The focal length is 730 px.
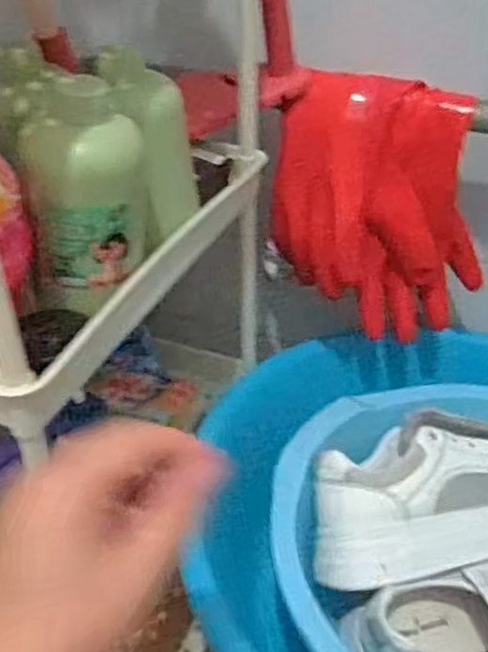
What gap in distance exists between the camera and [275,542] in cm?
54.8

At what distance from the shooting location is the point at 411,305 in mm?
678

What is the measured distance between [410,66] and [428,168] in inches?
4.75

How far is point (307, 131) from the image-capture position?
0.620 meters

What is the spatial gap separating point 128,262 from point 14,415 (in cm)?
12.1

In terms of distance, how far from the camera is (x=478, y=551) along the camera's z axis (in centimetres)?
57.6

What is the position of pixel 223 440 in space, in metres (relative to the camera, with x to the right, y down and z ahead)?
(-0.018, 0.098, 0.619)

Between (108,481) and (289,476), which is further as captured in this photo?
(289,476)

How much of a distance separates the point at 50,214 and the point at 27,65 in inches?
4.72

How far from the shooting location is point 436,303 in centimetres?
67.9

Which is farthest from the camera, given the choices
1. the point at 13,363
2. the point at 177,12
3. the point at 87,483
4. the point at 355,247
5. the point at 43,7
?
the point at 177,12

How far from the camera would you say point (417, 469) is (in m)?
0.585

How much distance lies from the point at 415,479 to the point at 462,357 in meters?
0.208

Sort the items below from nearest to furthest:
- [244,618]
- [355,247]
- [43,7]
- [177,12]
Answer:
[244,618] < [43,7] < [355,247] < [177,12]

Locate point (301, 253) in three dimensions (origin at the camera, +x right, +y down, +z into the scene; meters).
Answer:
(0.050, -0.064, 0.651)

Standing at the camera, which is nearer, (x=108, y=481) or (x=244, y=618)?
(x=108, y=481)

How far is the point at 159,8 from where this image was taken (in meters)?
0.709

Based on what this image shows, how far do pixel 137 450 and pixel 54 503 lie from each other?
0.128 ft

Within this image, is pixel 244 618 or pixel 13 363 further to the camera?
pixel 244 618

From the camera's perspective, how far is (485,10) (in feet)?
2.075

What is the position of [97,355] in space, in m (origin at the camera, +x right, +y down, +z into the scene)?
(-0.083, 0.017, 0.409)

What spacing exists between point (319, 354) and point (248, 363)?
79 mm

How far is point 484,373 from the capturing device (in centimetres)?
74.3
